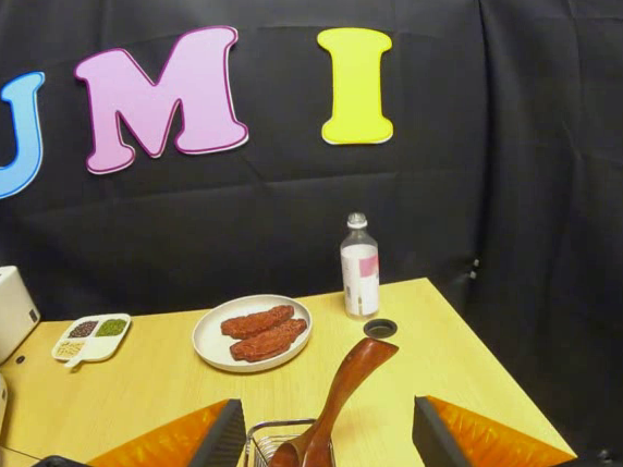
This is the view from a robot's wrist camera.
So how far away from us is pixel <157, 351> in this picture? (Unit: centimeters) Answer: 52.9 centimeters
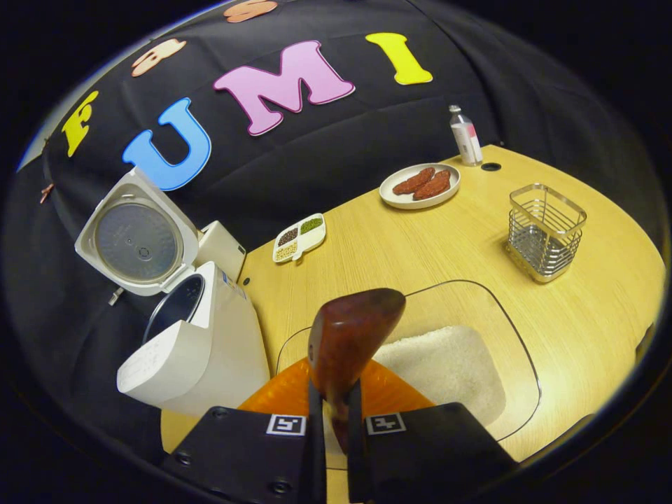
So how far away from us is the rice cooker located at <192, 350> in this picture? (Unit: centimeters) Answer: 16.3 centimeters
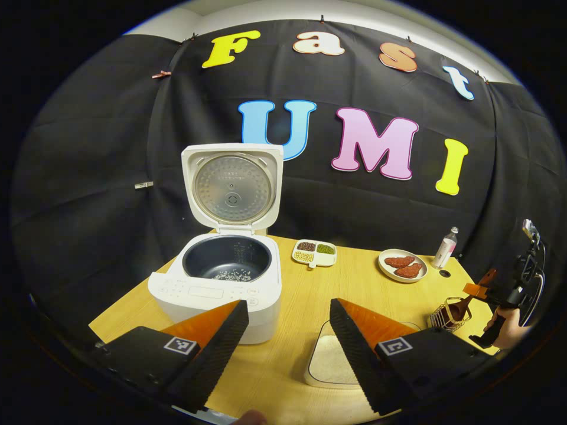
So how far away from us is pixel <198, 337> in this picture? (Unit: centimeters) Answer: 7.8 centimeters
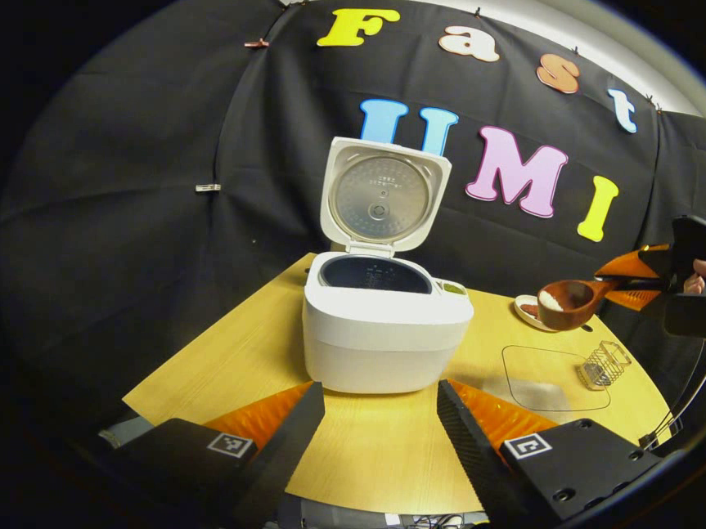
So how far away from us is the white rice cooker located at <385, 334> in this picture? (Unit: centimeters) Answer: 28.6 centimeters
